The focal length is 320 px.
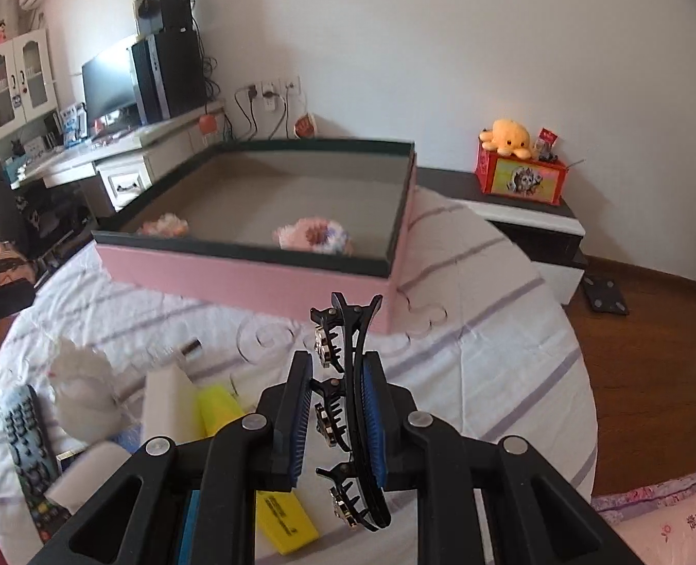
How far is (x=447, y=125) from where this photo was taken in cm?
111.2

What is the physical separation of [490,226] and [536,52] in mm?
1121

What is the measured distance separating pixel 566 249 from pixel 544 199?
20.3 cm

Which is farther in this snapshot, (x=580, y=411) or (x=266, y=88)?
(x=266, y=88)

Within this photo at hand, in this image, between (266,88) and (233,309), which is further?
(266,88)

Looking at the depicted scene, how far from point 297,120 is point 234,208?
1.06 metres

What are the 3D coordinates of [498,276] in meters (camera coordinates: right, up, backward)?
(0.124, 0.005, -0.243)

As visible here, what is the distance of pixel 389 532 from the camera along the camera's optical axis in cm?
11.3

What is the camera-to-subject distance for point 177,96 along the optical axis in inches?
37.09

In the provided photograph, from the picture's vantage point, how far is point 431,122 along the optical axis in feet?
3.67

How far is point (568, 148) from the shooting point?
1.01m

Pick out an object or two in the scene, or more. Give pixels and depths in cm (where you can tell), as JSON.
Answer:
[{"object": "clear bottle", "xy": [175, 352]}, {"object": "black hair clip", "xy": [355, 409], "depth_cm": 9.8}, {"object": "remote control", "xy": [29, 450]}, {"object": "yellow block", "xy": [283, 517], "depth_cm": 11.2}, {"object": "white block", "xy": [170, 399], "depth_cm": 13.6}, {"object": "yellow plush", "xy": [507, 136], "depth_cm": 90.8}]

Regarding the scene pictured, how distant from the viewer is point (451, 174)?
1.18 meters

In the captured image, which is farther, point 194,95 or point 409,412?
point 194,95

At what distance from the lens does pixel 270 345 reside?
0.671 feet

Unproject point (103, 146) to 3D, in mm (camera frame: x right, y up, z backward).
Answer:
(-915, 517, -848)

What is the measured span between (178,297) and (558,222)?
112.4 centimetres

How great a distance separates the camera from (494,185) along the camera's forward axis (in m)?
1.02
